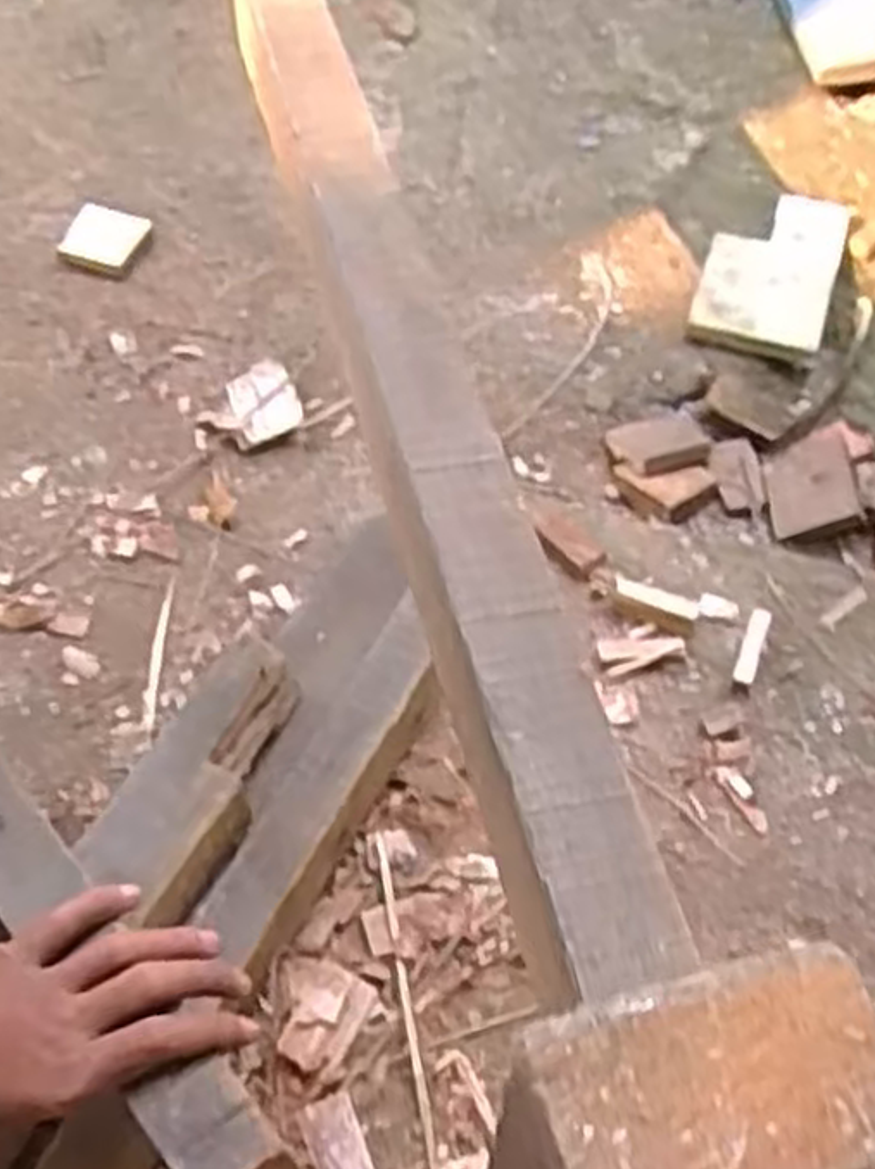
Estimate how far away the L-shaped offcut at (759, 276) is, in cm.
100.0
